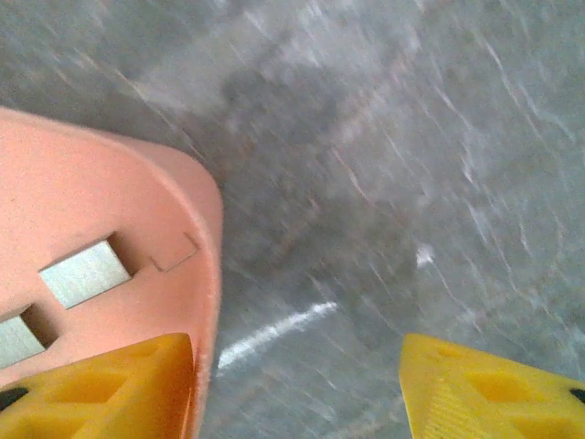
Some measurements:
Q: Tell me how to nudge the arm so it's aiming right at the staples at x=82, y=273.
Options: 0.057 m left; 0.018 m up | 0.057 m right; 0.018 m up
A: 0.057 m left; 0.018 m up
Q: Tell me how to nudge the arm so it's aiming right at the pink tray at x=101, y=183.
Options: 0.050 m left; 0.041 m up | 0.050 m left; 0.041 m down | 0.050 m right; 0.041 m up | 0.050 m right; 0.041 m down
A: 0.050 m left; 0.041 m up
Q: In the direction the gripper is pointing, how far off is the pink tray at x=101, y=183?
A: 0.016 m.
Q: Along the approach axis only, how far from the fingertips to the staples at x=82, y=273?
A: 0.009 m.
